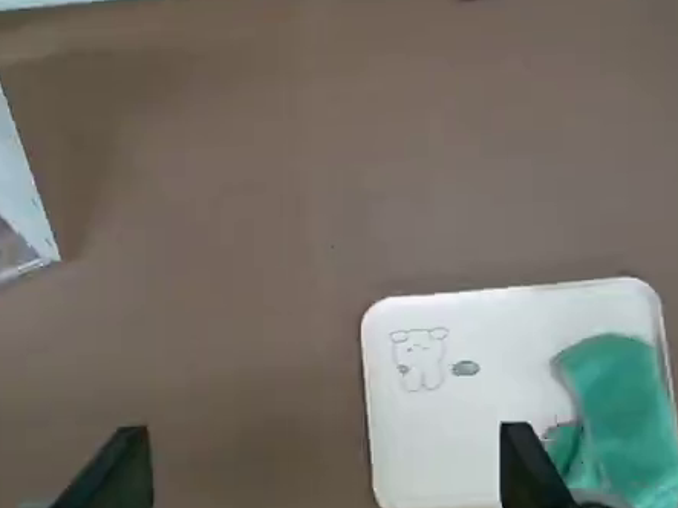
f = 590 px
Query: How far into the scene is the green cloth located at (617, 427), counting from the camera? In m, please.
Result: approx. 0.570 m
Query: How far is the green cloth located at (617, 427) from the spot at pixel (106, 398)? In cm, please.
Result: approx. 51.6 cm
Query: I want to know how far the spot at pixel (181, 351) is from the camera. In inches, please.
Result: approx. 24.9 in
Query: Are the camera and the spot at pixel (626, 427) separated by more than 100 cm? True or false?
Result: false
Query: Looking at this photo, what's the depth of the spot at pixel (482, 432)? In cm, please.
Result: approx. 60.5 cm
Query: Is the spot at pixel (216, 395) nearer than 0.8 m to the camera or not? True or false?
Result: true
